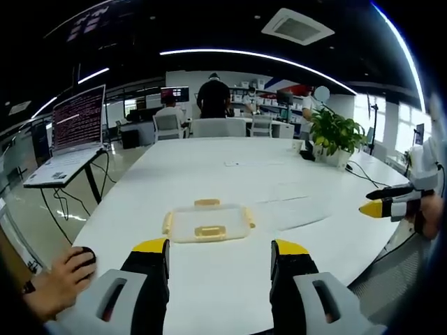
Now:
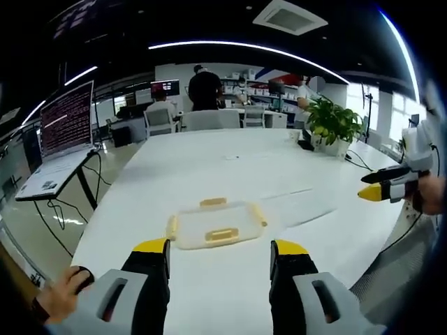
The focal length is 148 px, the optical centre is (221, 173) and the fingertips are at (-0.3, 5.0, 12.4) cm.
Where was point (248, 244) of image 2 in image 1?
[236, 243]
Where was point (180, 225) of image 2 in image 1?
[175, 221]
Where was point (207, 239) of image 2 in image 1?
[197, 234]
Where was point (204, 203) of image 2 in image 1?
[198, 203]
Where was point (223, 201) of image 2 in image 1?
[217, 202]
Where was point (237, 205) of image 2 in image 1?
[231, 207]
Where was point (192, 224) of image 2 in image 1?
[186, 221]
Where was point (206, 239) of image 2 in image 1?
[196, 234]
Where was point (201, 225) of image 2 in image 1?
[194, 222]
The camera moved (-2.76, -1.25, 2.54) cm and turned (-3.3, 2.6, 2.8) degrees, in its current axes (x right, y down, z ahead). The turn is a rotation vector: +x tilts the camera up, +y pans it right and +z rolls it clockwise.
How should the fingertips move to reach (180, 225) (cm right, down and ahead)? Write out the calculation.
Same point in image 1: (175, 221)
Lens distortion: small
With the camera's turn undone = (175, 221) rotated by (3.3, -2.6, -2.8) degrees = (171, 215)
Disparity in y = 215 − 225 = -10 px
Pixels from centre = 215 − 173 = 42 px
Depth = (focal length × move down − pixels from centre × move ahead) / disparity = (148 × (-1.25) − 42 × 2.54) / (-10) = (-185 − 106.68) / (-10) = -291.68 / (-10) = 29.2 cm
Right of the camera ≈ -8.6 cm
Down from the camera ≈ 11.2 cm
Offset = (right, down, depth) − fingertips = (-8.6, 11.2, 29.2) − (-0.3, 5.0, 12.4) = (-8.3, 6.2, 16.8) cm
Between the fingers? no
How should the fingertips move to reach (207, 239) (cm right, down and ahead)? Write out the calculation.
Same point in image 1: (197, 234)
Lens distortion: small
With the camera's turn undone = (197, 234) rotated by (3.3, -2.6, -2.8) degrees = (193, 226)
Disparity in x = 193 − 207 = -14 px
Pixels from centre = 193 − 221 = -28 px
Depth = (focal length × move right − pixels from centre × move ahead) / disparity = (148 × (-2.76) − (-28) × 2.54) / (-14) = (-408.48 − (-71.12)) / (-14) = -337.36 / (-14) = 24.1 cm
Right of the camera ≈ -2.3 cm
Down from the camera ≈ 11.7 cm
Offset = (right, down, depth) − fingertips = (-2.3, 11.7, 24.1) − (-0.3, 5.0, 12.4) = (-2.0, 6.7, 11.7) cm
Between the fingers? no
